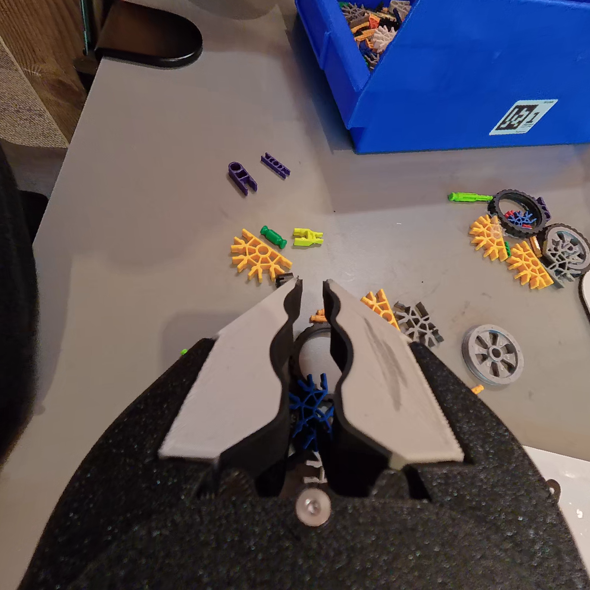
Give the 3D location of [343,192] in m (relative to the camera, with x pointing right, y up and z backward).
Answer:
(0.037, 0.074, -0.224)

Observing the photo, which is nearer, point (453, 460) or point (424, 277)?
point (453, 460)

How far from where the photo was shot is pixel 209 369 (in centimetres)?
8.5

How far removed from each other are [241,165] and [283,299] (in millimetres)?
134

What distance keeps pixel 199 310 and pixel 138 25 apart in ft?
0.780

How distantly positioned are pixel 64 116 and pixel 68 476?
745 millimetres

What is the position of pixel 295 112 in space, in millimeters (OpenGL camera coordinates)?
(2, 145, -251)

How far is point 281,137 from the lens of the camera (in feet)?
0.779

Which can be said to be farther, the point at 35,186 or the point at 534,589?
the point at 35,186

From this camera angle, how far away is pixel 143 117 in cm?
22.6

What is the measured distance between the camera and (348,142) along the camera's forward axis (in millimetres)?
246

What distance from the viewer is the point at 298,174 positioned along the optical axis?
0.739ft

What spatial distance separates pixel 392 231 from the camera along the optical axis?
215mm

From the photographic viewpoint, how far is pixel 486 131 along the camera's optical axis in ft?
0.798

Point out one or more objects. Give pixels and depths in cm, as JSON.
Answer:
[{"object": "blue bin", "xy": [461, 73], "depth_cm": 18.8}, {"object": "grey table", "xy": [151, 151], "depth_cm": 21.5}, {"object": "lime clip", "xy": [306, 237], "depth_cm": 20.2}, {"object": "green rod", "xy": [273, 237], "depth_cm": 19.3}, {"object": "yellow fan connector", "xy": [259, 259], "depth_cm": 18.5}, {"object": "grey wheel hub", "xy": [493, 354], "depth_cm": 18.4}]

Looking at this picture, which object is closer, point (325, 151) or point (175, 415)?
point (175, 415)

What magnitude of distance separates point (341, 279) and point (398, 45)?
128 millimetres

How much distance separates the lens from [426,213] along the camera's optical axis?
0.227 meters
